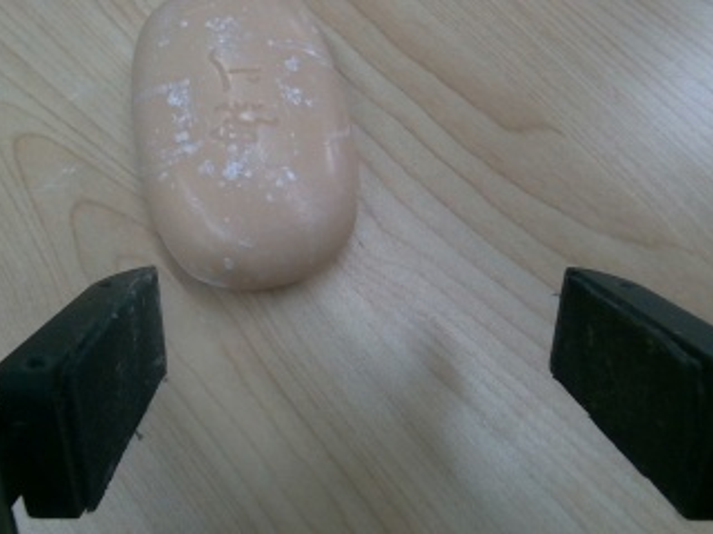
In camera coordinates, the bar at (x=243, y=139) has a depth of 11.7 cm.
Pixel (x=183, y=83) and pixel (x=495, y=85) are 9.9 cm apart.
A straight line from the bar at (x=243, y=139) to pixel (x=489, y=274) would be 7.9 cm long.
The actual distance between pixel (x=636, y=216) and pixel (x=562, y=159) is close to 2.8 cm.
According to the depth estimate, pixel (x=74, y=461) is 6.3 cm from the camera.
